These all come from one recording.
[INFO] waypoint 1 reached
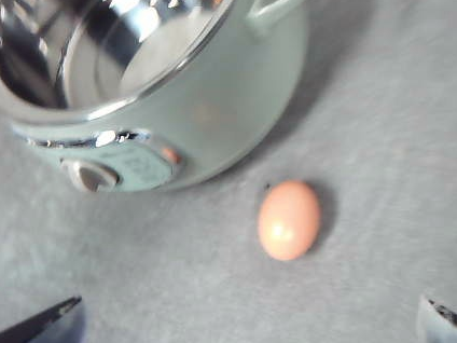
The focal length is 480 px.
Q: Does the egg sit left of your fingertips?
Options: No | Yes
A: No
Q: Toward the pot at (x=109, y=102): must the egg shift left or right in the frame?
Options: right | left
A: left
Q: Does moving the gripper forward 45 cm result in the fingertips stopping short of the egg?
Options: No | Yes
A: No
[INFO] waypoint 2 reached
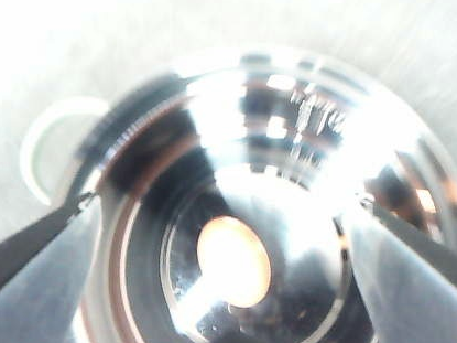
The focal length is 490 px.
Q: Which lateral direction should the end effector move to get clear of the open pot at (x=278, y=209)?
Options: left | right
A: left
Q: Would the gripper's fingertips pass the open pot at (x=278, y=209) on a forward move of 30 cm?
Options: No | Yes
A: Yes
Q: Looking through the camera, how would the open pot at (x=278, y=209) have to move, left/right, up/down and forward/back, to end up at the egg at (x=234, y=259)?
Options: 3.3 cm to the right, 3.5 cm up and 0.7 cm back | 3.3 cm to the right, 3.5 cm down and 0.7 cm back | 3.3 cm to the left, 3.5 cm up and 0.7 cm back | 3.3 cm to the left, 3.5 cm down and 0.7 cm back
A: 3.3 cm to the left, 3.5 cm down and 0.7 cm back
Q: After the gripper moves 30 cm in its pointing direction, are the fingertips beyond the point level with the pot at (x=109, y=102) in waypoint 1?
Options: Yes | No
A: Yes
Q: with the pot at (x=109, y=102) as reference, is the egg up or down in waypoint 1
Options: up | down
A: down
